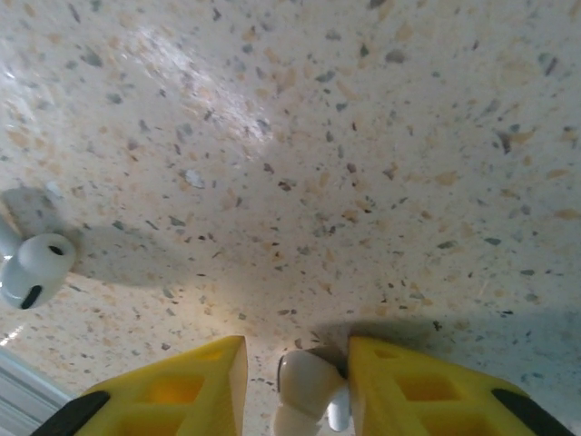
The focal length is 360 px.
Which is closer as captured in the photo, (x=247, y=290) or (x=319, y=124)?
(x=319, y=124)

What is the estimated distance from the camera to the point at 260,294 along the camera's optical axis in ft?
0.295

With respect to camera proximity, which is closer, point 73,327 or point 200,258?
point 200,258

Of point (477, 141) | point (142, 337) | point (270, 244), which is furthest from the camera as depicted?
point (142, 337)

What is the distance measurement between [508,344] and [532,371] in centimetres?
1.0

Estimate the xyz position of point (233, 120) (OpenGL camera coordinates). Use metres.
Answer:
(-0.011, 0.019, -0.068)

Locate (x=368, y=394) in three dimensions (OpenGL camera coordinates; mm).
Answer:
(15, -34, -69)

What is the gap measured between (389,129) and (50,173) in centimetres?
8.1

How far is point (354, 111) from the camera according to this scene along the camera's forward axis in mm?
62

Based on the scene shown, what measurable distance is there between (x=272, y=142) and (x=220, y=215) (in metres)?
0.022

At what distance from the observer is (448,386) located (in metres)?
0.067

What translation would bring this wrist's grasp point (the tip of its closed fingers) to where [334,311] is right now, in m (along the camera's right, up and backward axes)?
(0.009, 0.013, 0.007)

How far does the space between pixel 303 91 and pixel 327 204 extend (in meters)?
0.023

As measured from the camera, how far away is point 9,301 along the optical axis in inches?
3.64

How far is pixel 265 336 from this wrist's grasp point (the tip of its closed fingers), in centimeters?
1.0

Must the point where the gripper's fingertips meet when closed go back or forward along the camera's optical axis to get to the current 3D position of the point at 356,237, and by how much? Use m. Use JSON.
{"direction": "back", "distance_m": 0.018}

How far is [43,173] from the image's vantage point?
0.288 ft

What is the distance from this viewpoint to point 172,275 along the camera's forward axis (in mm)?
95

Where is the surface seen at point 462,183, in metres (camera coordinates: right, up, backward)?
(0.031, 0.007, -0.063)

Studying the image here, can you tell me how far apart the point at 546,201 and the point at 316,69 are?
46 millimetres

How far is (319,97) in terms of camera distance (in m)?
0.062

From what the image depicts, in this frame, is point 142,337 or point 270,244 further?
point 142,337

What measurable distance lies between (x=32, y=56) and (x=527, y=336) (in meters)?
0.120

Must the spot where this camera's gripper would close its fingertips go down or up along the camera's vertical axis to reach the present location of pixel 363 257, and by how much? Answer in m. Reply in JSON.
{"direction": "up", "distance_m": 0.027}

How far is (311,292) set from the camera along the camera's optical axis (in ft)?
0.280

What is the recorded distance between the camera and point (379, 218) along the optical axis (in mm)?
71

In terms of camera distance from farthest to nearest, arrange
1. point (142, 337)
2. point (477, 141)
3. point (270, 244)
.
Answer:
point (142, 337) → point (270, 244) → point (477, 141)
